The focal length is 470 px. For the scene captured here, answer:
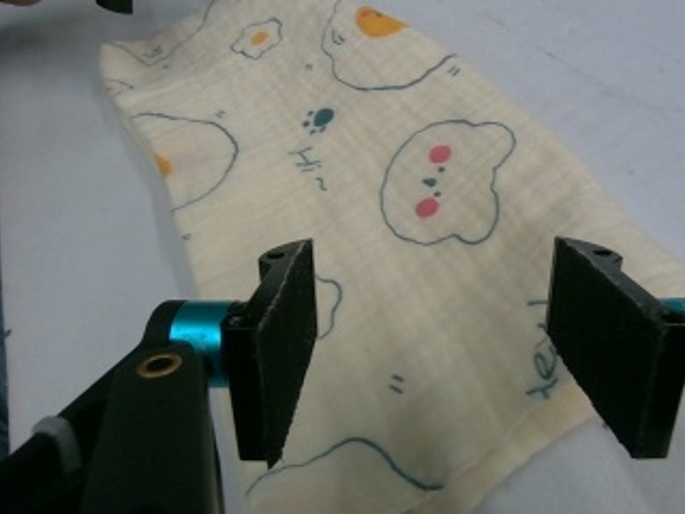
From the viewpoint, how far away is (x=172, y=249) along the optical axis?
0.192 meters

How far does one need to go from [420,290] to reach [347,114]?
0.102 m

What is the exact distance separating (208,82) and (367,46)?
9.0 centimetres

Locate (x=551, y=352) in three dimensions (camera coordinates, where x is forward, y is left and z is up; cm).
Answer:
(13.3, -6.2, -2.8)

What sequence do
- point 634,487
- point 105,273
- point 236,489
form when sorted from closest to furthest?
point 634,487 < point 236,489 < point 105,273

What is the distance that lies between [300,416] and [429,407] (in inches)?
1.49

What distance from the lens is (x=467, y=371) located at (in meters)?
0.135

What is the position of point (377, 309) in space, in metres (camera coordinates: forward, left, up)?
(0.154, -0.012, -0.017)

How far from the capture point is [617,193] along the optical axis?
16.0cm

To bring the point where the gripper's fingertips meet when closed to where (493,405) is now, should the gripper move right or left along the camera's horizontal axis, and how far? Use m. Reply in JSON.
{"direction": "right", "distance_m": 0.024}

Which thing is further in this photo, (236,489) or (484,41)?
(484,41)

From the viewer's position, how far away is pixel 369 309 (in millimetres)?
155

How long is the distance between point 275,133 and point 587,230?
5.64 inches

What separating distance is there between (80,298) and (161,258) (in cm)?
3.3

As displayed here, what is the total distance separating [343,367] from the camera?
0.145m

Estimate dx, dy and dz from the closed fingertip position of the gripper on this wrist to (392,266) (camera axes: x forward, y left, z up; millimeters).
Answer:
(52, 1, 3)

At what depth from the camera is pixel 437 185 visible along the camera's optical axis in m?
0.179

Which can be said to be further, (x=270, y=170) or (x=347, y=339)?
(x=270, y=170)

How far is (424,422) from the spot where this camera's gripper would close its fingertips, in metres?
0.045

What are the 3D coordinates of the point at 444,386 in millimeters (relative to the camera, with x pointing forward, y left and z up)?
(134, -30, -38)

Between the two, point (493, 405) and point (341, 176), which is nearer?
point (493, 405)

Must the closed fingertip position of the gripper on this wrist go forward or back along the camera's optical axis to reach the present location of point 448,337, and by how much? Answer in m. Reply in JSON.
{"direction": "forward", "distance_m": 0.032}

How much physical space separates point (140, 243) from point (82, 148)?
0.281 feet

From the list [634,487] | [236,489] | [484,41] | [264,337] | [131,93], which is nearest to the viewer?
[264,337]

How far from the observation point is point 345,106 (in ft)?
0.726

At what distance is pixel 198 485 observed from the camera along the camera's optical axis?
0.048 m

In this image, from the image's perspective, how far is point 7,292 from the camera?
199 mm
